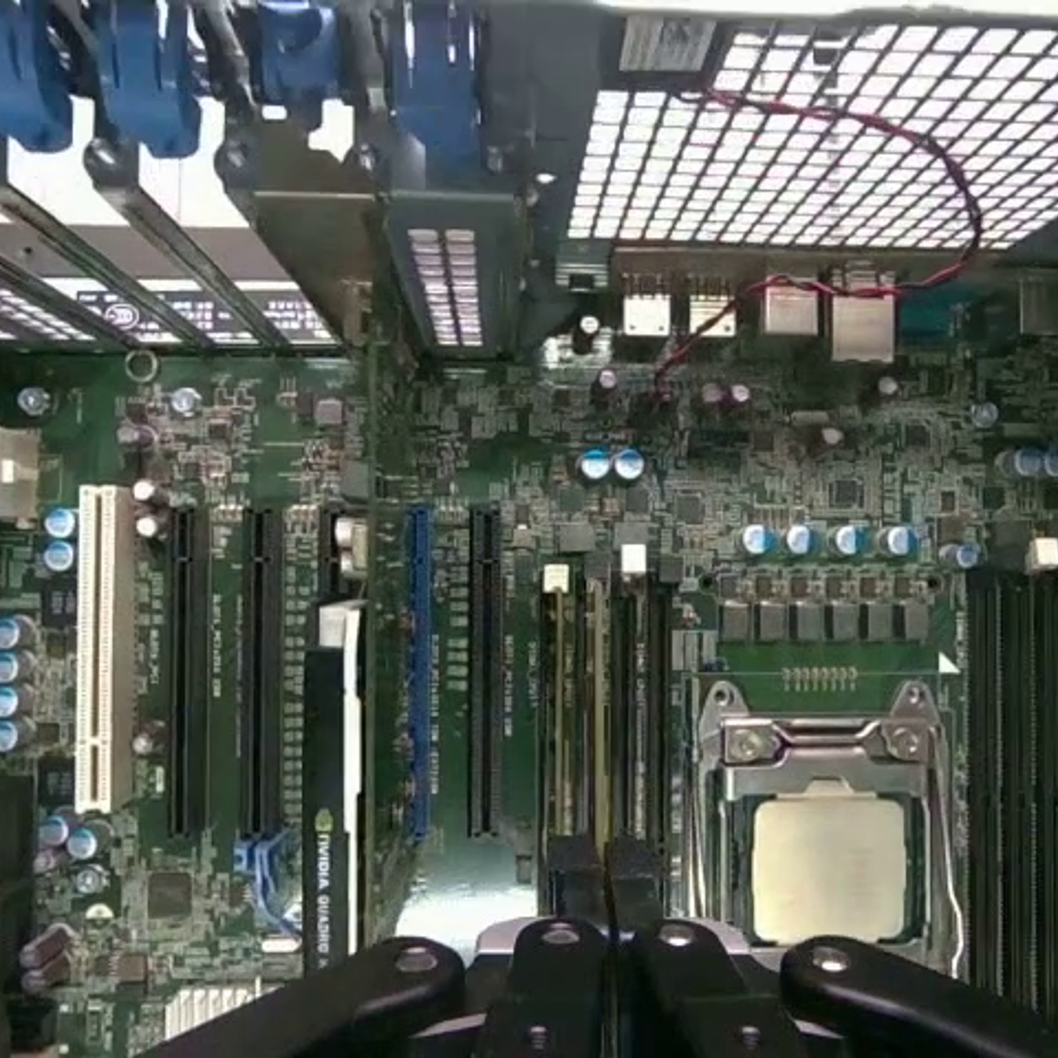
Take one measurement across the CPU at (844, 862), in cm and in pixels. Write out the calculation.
Real span ≈ 4.4 cm
Edge pixels: (752, 862), (907, 862)
Span in the image = 907 - 752 = 155 px
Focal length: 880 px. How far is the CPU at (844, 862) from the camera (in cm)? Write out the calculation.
Depth = focal length * real span / span in the image = 880 * 4.4 / 155 = 25.0 cm
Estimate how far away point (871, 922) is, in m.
0.242
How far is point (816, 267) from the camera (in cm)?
22.5
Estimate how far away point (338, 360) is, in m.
0.246
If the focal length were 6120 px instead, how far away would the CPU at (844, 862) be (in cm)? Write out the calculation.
Depth = focal length * real span / span in the image = 6120 * 4.4 / 155 = 173.7 cm
